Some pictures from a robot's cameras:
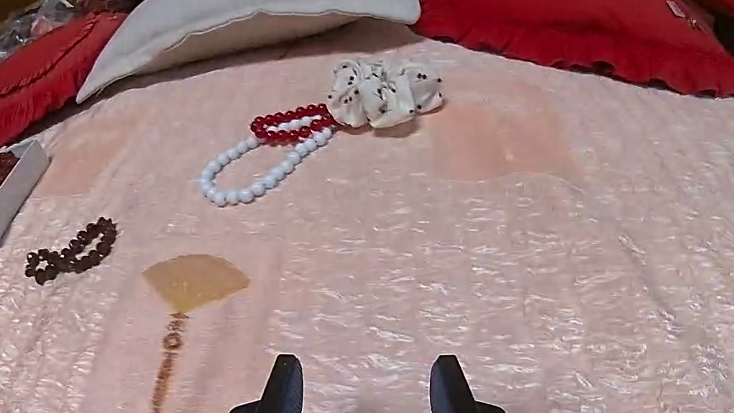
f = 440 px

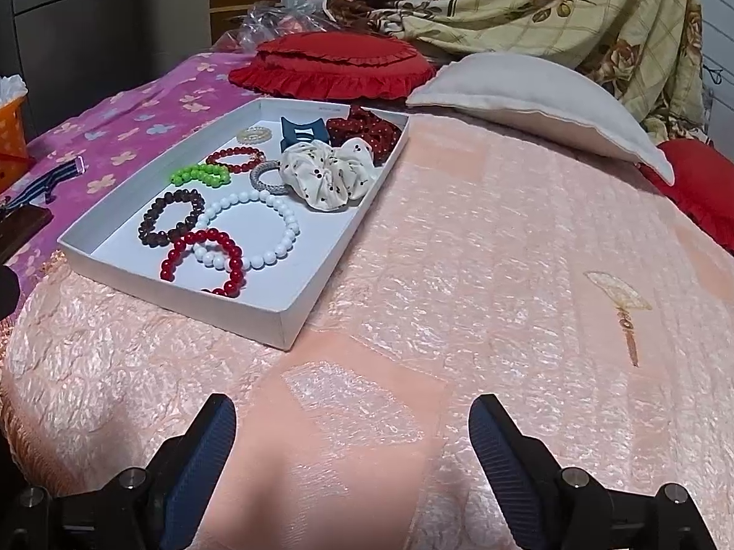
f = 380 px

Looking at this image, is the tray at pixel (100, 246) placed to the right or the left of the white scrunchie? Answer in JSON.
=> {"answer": "left"}
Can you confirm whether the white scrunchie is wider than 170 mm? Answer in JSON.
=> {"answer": false}
